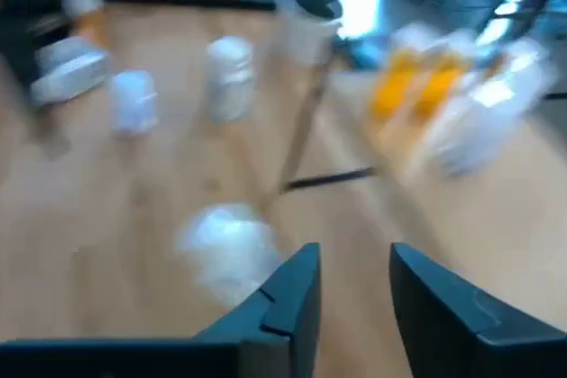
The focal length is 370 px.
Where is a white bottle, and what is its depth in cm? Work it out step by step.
Location: (230, 52)
Edge pixels: (230, 36), (230, 119)
Size in the image = 119 - 36 = 83 px
True size ≈ 9.1 cm
Depth = focal length × true size / size in the image = 370 × 9.1 / 83 = 40.6 cm
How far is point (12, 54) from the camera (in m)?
0.22
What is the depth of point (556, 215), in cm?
50.5
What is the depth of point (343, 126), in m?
0.49
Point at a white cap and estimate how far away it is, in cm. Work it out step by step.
Location: (132, 83)
Edge pixels: (132, 71), (135, 134)
Size in the image = √((135 - 132)² + (134 - 71)²) = 63 px
True size ≈ 6.5 cm
Depth = focal length × true size / size in the image = 370 × 6.5 / 63 = 38.2 cm
